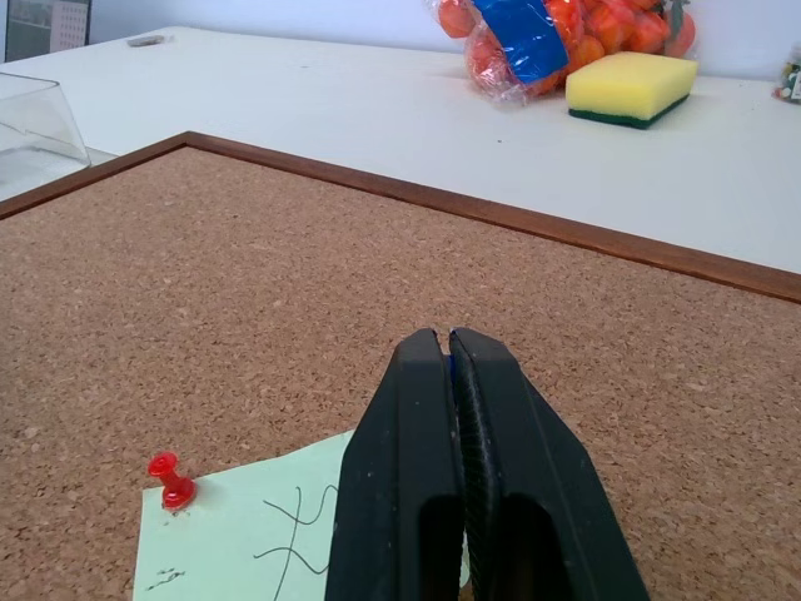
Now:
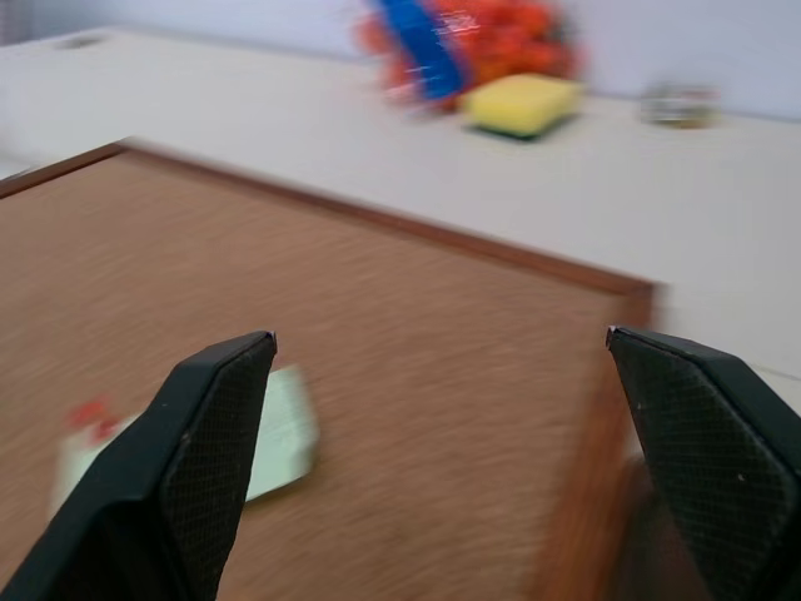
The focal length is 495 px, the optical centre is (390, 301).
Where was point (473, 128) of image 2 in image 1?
[576, 114]
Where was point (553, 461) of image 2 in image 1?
out of view
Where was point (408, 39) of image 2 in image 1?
[496, 16]
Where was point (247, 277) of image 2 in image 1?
[343, 284]
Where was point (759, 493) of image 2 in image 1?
on the gripper
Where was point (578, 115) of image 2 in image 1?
[694, 98]
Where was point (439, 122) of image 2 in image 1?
[534, 108]
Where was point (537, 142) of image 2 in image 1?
[653, 127]
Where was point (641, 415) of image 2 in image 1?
on the gripper
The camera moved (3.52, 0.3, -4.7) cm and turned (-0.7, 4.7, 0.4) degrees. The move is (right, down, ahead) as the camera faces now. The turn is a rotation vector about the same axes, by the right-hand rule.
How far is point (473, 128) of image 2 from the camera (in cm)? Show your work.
Match in image 1: (576, 114)
Lens distortion: small
Corrected for the turn = (576, 114) rotated by (0.7, -4.7, -0.4) degrees = (530, 111)
Disparity in x = 530 - 473 = 57 px
Pixels from centre = 530 - 390 = 140 px
Depth = (focal length * move right - pixels from centre * move ahead) / disparity = (495 * 3.52 - 140 * (-4.7)) / 57 = (1742.4 - (-658)) / 57 = 2400.4 / 57 = 42.1 cm
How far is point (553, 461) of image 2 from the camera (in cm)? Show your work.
Match in image 1: out of view, so can't triangulate
Depth by eye: about 16.1 cm
